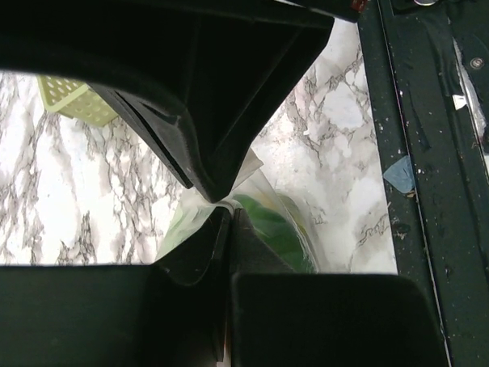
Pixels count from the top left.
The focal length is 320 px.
If the end effector travels 10 cm straight along where it's pointed, does it stop short of the basket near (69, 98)? (Y/N)
Y
What side-to-side motion aligns the claw with the basket in cm?
20.1 to the left
